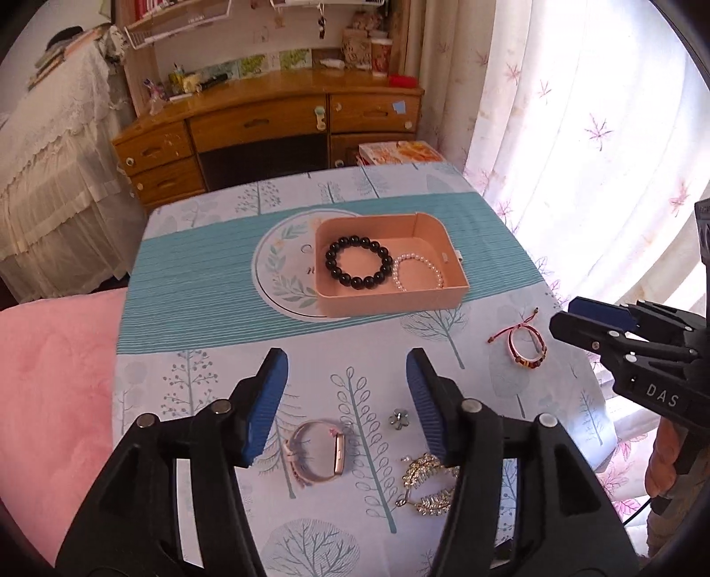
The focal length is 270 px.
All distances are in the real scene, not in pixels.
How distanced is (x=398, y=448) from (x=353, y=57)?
1383 millimetres

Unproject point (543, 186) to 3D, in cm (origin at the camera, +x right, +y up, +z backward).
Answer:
(40.1, 19.1, -43.3)

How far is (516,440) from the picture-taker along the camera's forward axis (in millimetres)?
62

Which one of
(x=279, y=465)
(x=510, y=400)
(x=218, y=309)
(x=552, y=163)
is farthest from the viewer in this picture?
(x=552, y=163)

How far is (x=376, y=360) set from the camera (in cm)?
29.3

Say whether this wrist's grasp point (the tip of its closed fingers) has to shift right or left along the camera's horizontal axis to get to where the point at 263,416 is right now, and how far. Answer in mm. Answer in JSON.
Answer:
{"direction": "left", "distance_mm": 30}

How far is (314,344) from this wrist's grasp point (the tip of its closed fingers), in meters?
0.182

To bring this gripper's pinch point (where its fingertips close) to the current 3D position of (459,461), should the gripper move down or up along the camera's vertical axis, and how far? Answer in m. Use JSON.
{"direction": "down", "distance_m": 0.020}

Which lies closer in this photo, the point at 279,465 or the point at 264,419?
the point at 264,419

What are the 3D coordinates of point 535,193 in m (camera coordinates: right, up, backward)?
(0.399, 0.181, -0.461)

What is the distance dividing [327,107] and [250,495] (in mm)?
992

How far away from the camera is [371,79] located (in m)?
0.836

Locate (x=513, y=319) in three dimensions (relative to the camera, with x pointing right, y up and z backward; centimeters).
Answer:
(22.6, -5.5, -32.2)

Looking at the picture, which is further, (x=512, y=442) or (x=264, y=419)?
(x=264, y=419)

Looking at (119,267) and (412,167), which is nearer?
(412,167)

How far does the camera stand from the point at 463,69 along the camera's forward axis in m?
0.608

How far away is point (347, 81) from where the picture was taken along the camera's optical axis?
32.22 inches

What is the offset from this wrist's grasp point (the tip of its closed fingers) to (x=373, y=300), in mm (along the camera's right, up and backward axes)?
(28, 11, -169)

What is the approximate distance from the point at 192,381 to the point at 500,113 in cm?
83.5

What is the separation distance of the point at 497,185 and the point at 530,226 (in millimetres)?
156

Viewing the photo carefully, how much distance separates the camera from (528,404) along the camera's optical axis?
0.251 meters

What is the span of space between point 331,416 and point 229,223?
34.4cm

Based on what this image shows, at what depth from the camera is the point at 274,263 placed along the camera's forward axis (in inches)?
14.74

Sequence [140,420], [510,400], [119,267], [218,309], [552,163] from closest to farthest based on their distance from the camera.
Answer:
[140,420] < [510,400] < [218,309] < [552,163] < [119,267]

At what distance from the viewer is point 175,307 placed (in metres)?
0.327

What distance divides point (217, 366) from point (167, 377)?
74 millimetres

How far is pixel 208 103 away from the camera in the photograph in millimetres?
725
